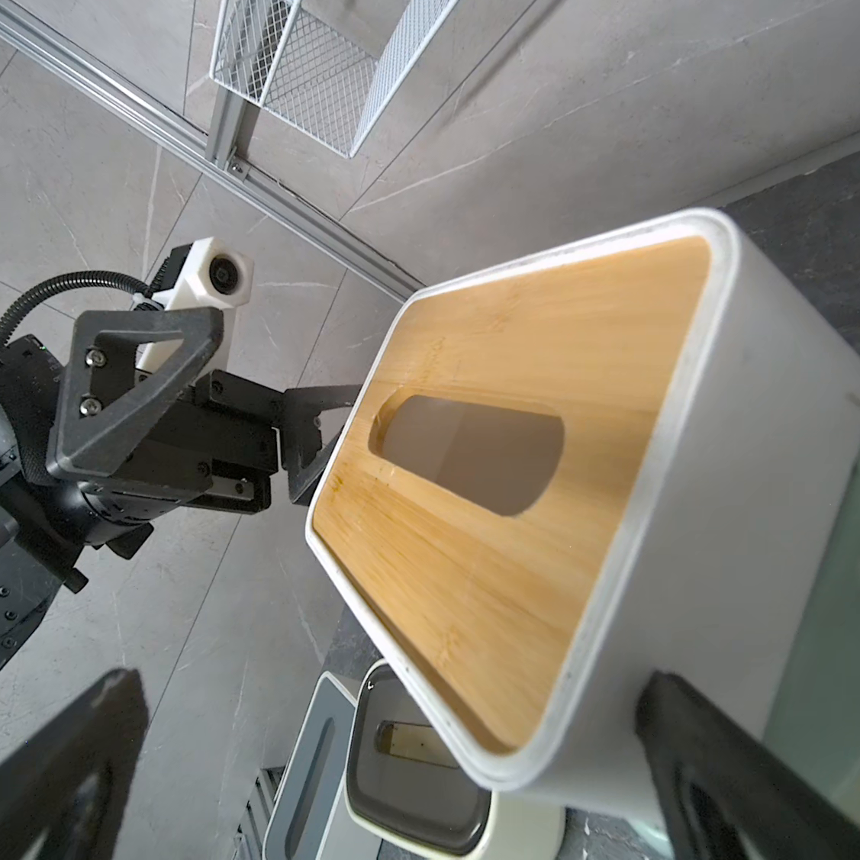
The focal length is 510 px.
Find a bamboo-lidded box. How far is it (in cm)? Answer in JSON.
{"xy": [576, 505], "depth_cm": 10.7}
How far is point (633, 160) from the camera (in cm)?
48.8
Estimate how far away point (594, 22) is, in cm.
39.6
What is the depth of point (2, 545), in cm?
28.2
